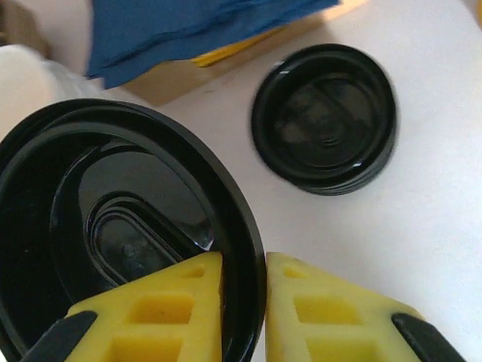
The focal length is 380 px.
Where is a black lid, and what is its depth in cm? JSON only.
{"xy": [323, 112], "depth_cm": 24.2}
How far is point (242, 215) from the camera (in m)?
0.087
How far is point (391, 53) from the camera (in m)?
0.285
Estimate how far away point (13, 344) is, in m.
0.110
